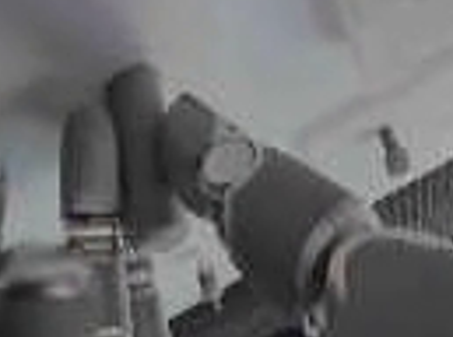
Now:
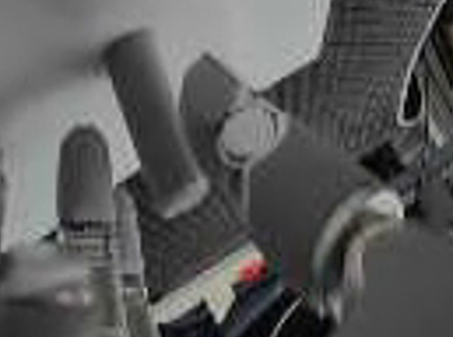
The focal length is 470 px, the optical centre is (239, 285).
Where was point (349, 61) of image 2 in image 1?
out of view
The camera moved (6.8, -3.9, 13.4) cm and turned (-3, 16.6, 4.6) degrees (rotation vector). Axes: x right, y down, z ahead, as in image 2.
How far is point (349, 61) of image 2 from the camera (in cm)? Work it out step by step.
In image 1: out of view, so can't triangulate
Depth by eye ≈ 27.4 cm
